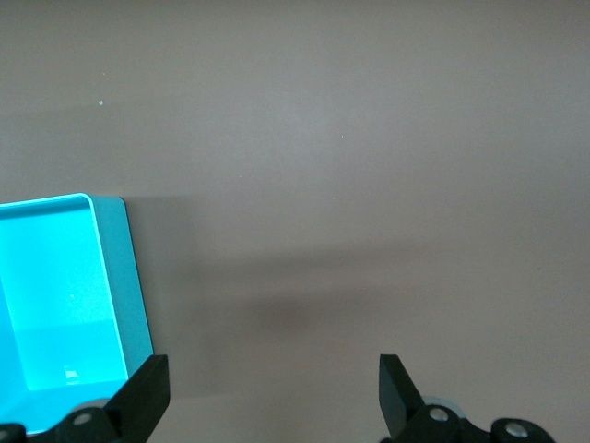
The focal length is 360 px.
The depth of the surface at x=88, y=61 is 0.527 meters.
From the lens, the surface at x=195, y=365 is about 0.594 meters away.
Taking depth into account, the surface at x=88, y=61 and the surface at x=300, y=133 are 0.334 meters apart.
The surface at x=38, y=76 appears at a camera distance of 0.530 meters.
Seen from the camera, the surface at x=171, y=339 lies at a depth of 0.588 meters.
The surface at x=300, y=133 appears at a camera distance of 0.541 meters.
The depth of the surface at x=213, y=265 is 0.570 meters.
